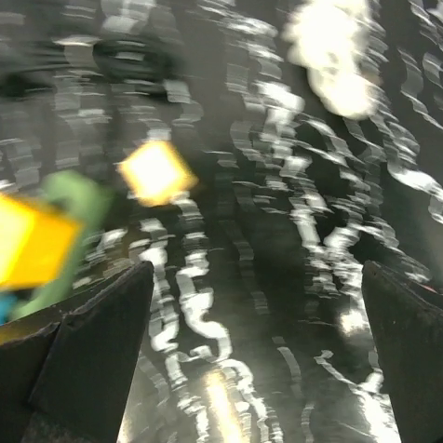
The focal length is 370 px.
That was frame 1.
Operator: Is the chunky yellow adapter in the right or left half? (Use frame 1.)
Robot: left
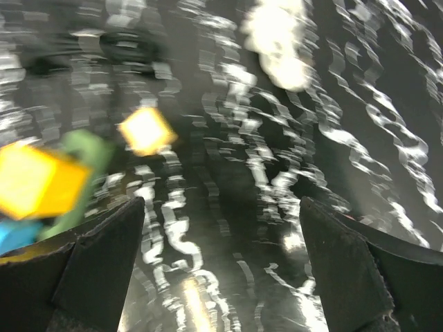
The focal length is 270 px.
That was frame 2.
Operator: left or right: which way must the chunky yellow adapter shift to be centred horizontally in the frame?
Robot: right
